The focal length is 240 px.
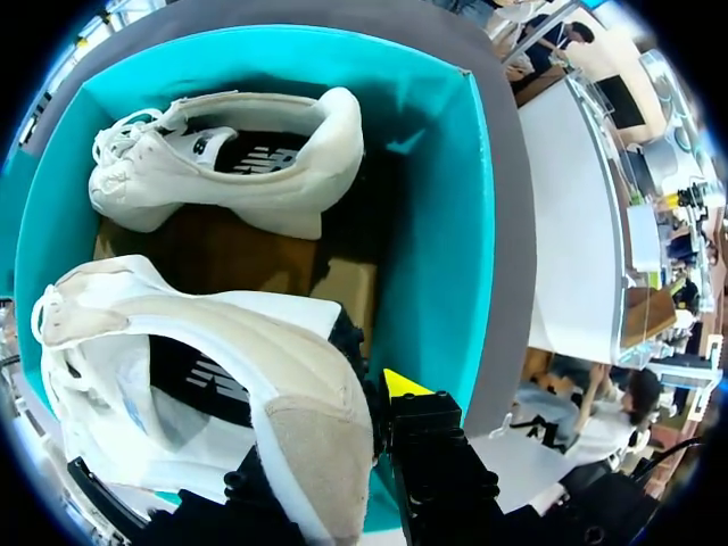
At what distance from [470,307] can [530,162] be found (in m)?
1.065

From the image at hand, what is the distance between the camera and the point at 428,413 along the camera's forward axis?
73 mm

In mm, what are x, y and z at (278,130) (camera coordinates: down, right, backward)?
(-119, -68, -159)

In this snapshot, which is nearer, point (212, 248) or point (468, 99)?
point (468, 99)

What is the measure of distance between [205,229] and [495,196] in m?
0.351

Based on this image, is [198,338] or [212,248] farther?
[212,248]

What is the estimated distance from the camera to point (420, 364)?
0.134 metres

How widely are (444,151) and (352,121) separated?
2.77 inches

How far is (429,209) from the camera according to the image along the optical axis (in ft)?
0.506

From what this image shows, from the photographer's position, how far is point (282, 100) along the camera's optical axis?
0.119m

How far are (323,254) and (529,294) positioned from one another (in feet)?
0.948

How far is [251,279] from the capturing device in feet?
0.654

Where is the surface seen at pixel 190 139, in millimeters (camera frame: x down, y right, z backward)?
(-95, -117, -112)

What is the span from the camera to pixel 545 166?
26.73 inches

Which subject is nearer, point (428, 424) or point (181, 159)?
point (428, 424)

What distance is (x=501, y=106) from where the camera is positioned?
0.299 meters

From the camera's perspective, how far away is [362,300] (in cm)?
22.3
